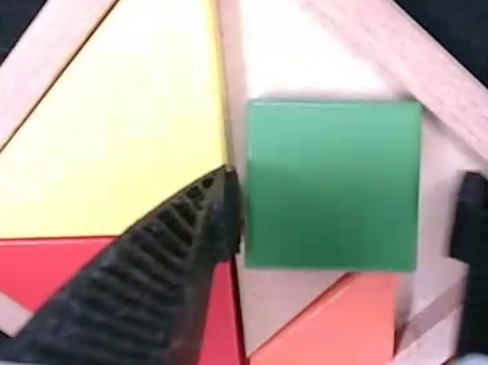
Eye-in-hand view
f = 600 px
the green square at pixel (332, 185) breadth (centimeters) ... 3.6
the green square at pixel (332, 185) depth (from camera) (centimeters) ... 12.7
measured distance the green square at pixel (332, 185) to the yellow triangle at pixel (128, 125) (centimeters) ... 4.6
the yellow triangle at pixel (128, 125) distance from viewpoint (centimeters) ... 13.1
